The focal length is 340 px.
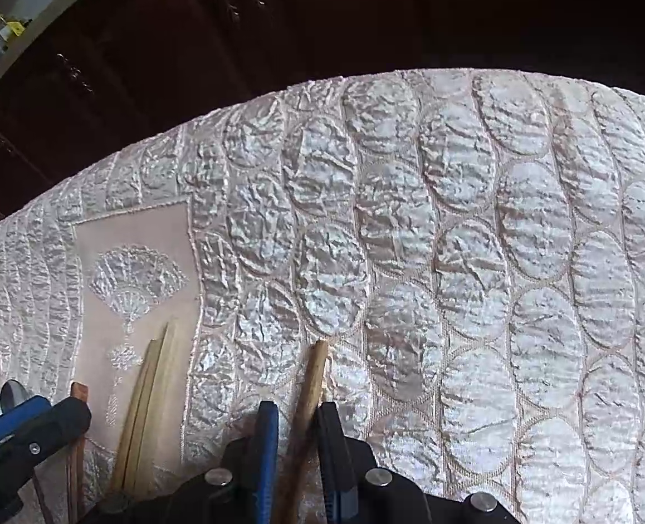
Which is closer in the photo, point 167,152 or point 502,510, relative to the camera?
point 502,510

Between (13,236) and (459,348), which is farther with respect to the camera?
(13,236)

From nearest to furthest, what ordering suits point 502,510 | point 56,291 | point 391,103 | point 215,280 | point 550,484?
point 502,510, point 550,484, point 391,103, point 215,280, point 56,291

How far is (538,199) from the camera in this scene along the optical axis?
0.370 ft

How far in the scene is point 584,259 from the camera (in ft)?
0.347

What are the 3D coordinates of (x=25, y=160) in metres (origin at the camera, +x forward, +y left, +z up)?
(0.750, 0.919, 0.385)

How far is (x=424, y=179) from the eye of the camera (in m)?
0.127

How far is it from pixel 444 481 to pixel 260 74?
30.43 inches

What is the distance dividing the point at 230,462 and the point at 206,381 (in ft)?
0.197

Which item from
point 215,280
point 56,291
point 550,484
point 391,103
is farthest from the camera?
point 56,291

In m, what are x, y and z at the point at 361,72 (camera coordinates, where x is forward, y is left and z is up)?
(0.657, -0.091, 0.414)

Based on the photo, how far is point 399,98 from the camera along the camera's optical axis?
131 mm

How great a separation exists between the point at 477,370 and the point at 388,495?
63 mm

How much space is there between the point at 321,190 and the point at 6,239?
0.293m

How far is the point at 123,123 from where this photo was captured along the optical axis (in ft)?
2.413

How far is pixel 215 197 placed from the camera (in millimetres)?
151

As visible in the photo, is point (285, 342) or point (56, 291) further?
point (56, 291)

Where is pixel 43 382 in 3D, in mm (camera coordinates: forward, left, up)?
(166, 192, -74)

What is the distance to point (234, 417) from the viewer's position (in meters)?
0.125

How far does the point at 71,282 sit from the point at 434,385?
0.736ft

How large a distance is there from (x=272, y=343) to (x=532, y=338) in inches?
4.08

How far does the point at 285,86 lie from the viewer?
2.276 ft

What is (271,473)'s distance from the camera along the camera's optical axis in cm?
8.3
